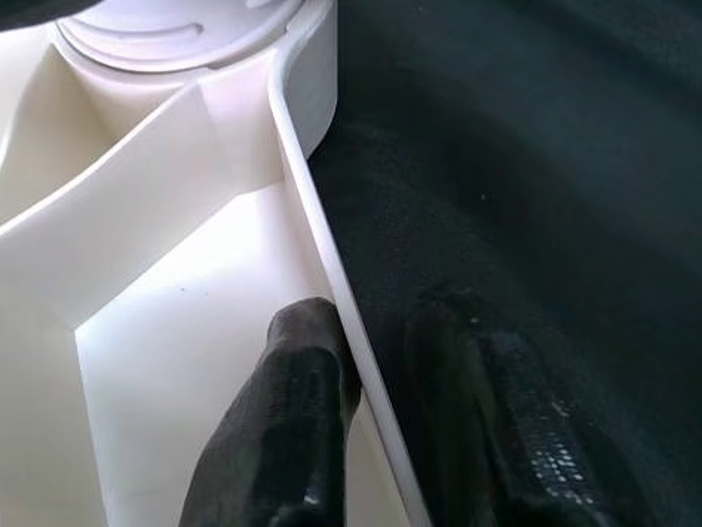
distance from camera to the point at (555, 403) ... 65 mm
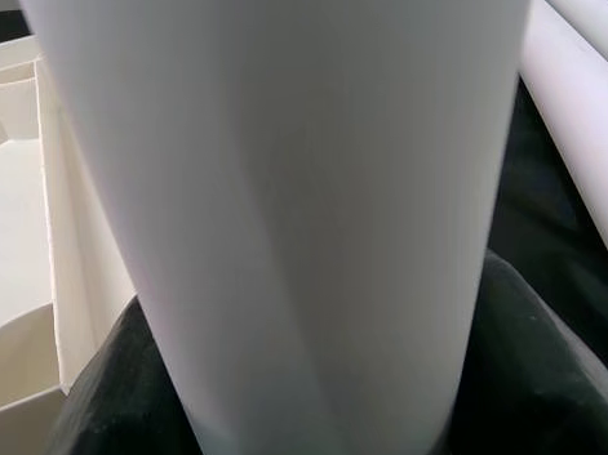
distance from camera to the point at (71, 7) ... 47 mm
